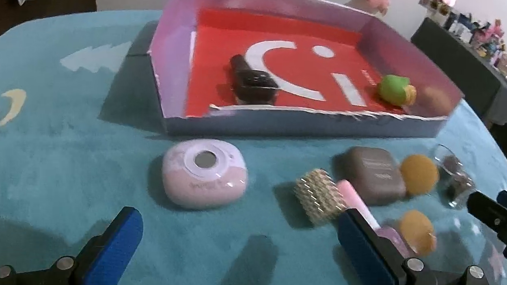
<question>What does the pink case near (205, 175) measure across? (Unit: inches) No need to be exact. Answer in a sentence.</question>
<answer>The span of the pink case near (205, 175) from edge to edge is 2 inches.</answer>
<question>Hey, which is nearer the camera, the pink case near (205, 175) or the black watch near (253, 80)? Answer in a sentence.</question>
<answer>Of the pink case near (205, 175) and the black watch near (253, 80), the camera is closer to the pink case.</answer>
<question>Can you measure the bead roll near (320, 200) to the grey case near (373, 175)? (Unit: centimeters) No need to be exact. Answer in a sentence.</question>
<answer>Taking depth into account, the bead roll near (320, 200) and the grey case near (373, 175) are 5 centimeters apart.</answer>
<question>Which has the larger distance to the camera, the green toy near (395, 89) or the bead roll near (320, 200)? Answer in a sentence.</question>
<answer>Measured from the camera, the farther of the green toy near (395, 89) and the bead roll near (320, 200) is the green toy.</answer>
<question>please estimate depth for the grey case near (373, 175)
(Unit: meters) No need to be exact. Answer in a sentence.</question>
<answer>In this image, the depth of the grey case near (373, 175) is roughly 0.16 meters.</answer>
